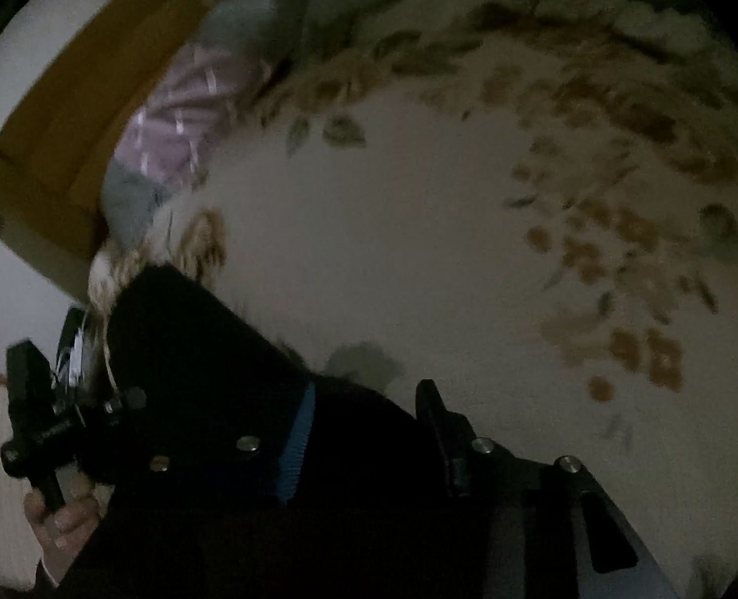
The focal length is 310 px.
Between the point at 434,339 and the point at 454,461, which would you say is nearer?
the point at 454,461

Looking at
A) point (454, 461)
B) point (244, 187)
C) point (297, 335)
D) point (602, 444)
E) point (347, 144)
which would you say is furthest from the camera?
point (244, 187)

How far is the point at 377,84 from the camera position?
0.296 metres

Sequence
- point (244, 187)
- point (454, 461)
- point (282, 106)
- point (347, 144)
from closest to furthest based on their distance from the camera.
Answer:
1. point (454, 461)
2. point (347, 144)
3. point (244, 187)
4. point (282, 106)

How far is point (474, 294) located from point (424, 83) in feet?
0.811

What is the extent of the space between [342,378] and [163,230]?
40.2 cm

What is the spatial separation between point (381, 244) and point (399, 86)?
0.214 meters

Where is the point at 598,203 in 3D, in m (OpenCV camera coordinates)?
(0.141, -0.060, 0.142)

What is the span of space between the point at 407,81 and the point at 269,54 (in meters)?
0.343

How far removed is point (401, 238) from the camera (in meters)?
0.196

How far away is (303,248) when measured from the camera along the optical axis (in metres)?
0.232

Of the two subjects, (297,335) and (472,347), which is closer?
(472,347)

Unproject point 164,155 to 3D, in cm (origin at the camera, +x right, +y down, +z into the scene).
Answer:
(-38.9, -28.1, 44.0)

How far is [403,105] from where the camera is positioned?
0.843ft

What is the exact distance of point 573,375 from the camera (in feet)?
0.388

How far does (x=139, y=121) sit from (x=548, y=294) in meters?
0.821

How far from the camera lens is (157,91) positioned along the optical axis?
1.540ft

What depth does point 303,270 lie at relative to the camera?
22.2 cm

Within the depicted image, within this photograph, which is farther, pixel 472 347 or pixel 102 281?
pixel 102 281

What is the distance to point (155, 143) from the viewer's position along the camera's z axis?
44.2 centimetres

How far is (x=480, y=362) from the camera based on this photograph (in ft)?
0.471

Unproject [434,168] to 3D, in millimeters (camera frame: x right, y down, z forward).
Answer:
(48, -97, 207)

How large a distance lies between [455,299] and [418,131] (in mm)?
160
